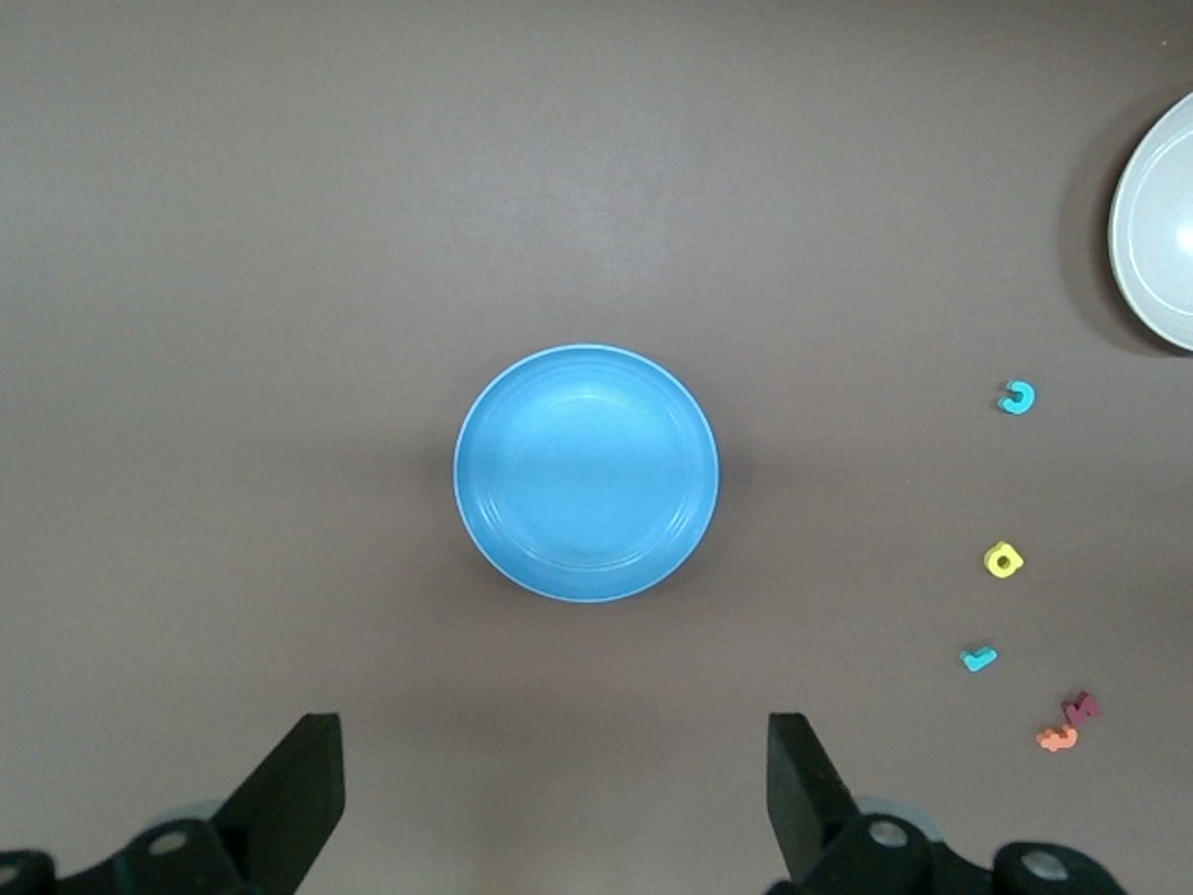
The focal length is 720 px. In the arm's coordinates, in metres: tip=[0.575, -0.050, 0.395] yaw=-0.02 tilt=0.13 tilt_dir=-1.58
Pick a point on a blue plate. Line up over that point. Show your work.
Blue plate: pixel (586, 448)
Going straight down, the gripper lands at: (588, 423)
Error right in the image ≈ -0.003 m
Error up in the image ≈ -0.019 m
Image right, in the arm's axes = (cos(yaw), sin(yaw)) = (cos(-0.02), sin(-0.02)) = (1.000, -0.020)
Image up, in the arm's axes = (-sin(yaw), cos(yaw)) = (0.020, 1.000)
Move = error right * image right + error up * image up = -0.003 * (1.000, -0.020) + (-0.019) * (0.020, 1.000) = (-0.003, -0.019) m
Goal = tip + move = (0.575, -0.050) + (-0.003, -0.019) = (0.572, -0.069) m
Distance to move = sqrt((-0.003)^2 + (-0.019)^2) = 0.019 m
Already lined up (within 0.02 m)? 0.019 < 0.02, so yes
